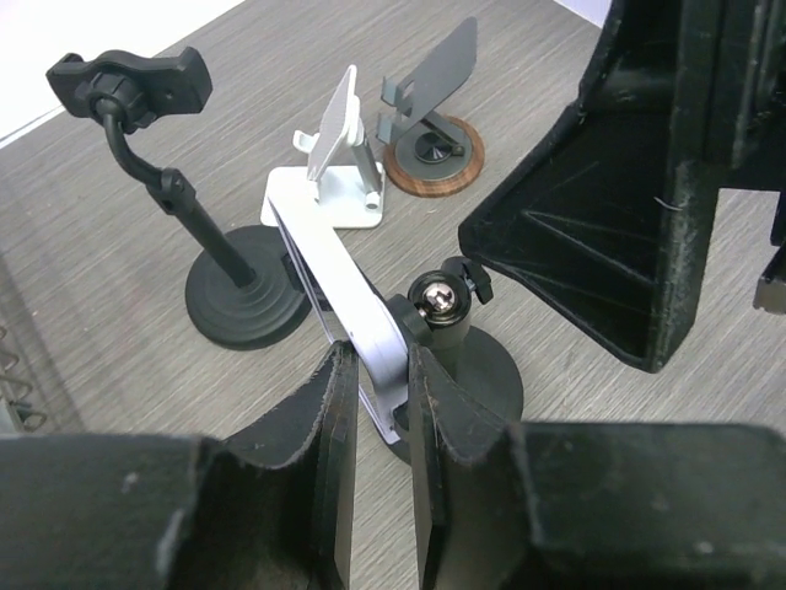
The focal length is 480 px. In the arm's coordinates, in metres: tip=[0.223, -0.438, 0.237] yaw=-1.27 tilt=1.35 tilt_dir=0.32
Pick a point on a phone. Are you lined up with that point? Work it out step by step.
Phone: at (369, 326)
Where the gripper would land if lowered vertically: (383, 356)
Offset right in the image ≈ -0.002 m
Offset up in the image ≈ 0.002 m
Image right, in the arm's axes = (cos(yaw), sin(yaw)) = (cos(-1.27), sin(-1.27)) = (0.296, -0.955)
Image up, in the arm's axes = (-sin(yaw), cos(yaw)) = (0.955, 0.296)
Move = offset right × image right + offset up × image up = -0.002 × (0.296, -0.955) + 0.002 × (0.955, 0.296) = (0.001, 0.003) m
Target = tip + move = (0.223, -0.438) + (0.001, 0.003) = (0.224, -0.435) m
Length of the move = √(0.001² + 0.003²) = 0.003 m
Lined up (within 0.02 m)? 0.003 < 0.02, so yes
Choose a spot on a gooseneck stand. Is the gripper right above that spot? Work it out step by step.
Gooseneck stand: at (240, 295)
Where the gripper would land if lowered vertically: (383, 356)
Offset right in the image ≈ -0.136 m
Offset up in the image ≈ 0.127 m
Image right, in the arm's axes = (cos(yaw), sin(yaw)) = (cos(-1.27), sin(-1.27)) = (0.296, -0.955)
Image up, in the arm's axes = (-sin(yaw), cos(yaw)) = (0.955, 0.296)
Move = offset right × image right + offset up × image up = -0.136 × (0.296, -0.955) + 0.127 × (0.955, 0.296) = (0.081, 0.167) m
Target = tip + move = (0.223, -0.438) + (0.081, 0.167) = (0.304, -0.271) m
Length of the move = √(0.081² + 0.167²) = 0.186 m
Lined up (within 0.02 m)? 0.186 ≥ 0.02, so no
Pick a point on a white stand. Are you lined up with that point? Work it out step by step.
White stand: at (332, 184)
Where the gripper would land if lowered vertically: (383, 356)
Offset right in the image ≈ -0.068 m
Offset up in the image ≈ 0.238 m
Image right, in the arm's axes = (cos(yaw), sin(yaw)) = (cos(-1.27), sin(-1.27)) = (0.296, -0.955)
Image up, in the arm's axes = (-sin(yaw), cos(yaw)) = (0.955, 0.296)
Move = offset right × image right + offset up × image up = -0.068 × (0.296, -0.955) + 0.238 × (0.955, 0.296) = (0.207, 0.135) m
Target = tip + move = (0.223, -0.438) + (0.207, 0.135) = (0.430, -0.303) m
Length of the move = √(0.207² + 0.135²) = 0.247 m
Lined up (within 0.02 m)? 0.247 ≥ 0.02, so no
